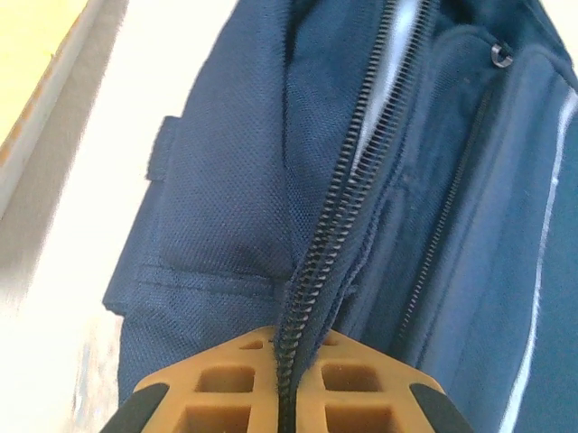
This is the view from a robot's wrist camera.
**Question:** Between the spot at 232,346 and the spot at 561,135, which is nearer the lens?
**Answer:** the spot at 232,346

**Question:** Is the spot at 181,390 out past 3 cm from the camera?
**Answer:** yes

**Question:** Is the backpack @ 298,325 at less than 4 cm from the camera?
**Answer:** no

**Question:** how far away is the spot at 87,106 from the camera in this shot
Use centimeters.
**Answer:** 13.4 cm

**Question:** How far is the backpack @ 298,325 to the spot at 87,106, in centimeters?
**Answer:** 12.0 cm

**Question:** Depth-wise, the spot at 561,113 or the spot at 237,324: which comes first?
**Answer:** the spot at 237,324

**Question:** how far apart the spot at 237,324 and the spot at 232,346
Use centimeters.
**Answer:** 1.9 cm

